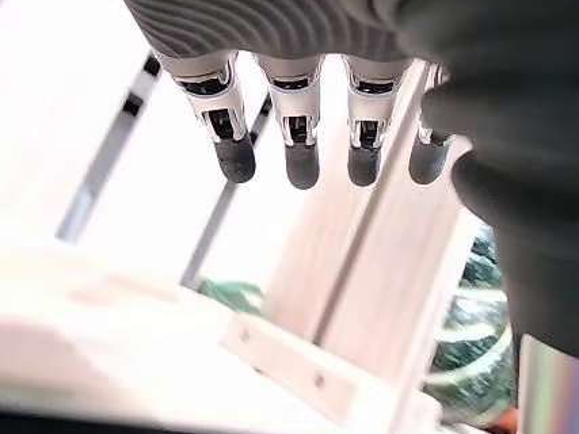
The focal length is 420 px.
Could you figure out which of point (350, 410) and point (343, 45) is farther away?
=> point (350, 410)
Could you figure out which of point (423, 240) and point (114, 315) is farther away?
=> point (423, 240)
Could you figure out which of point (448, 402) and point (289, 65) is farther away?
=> point (448, 402)
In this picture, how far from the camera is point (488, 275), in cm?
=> approx. 25.8 centimeters
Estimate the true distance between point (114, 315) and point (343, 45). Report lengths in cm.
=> approx. 14.5 centimeters
